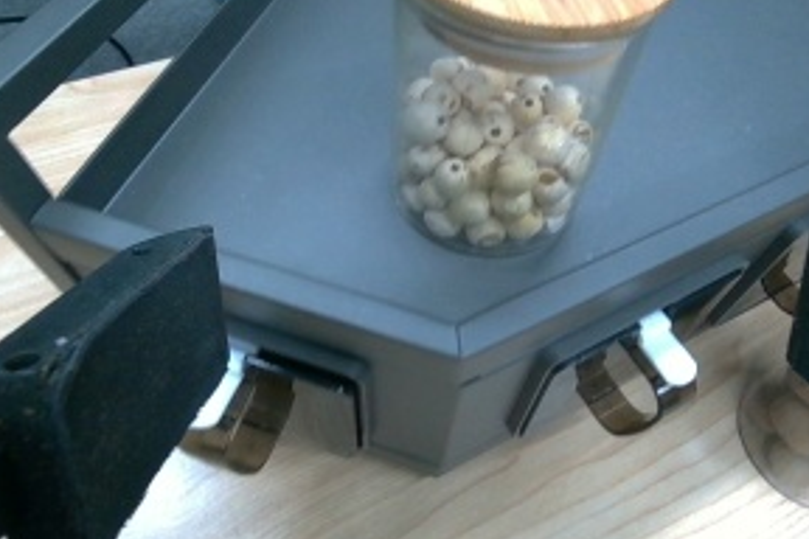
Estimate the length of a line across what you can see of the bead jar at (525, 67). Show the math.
Real size ≈ 5.4 cm
Edges: (397, 67), (633, 67)
Size in the image = 633 − 397 = 236 px
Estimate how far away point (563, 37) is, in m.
0.117
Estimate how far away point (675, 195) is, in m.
0.196
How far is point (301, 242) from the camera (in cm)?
17.1
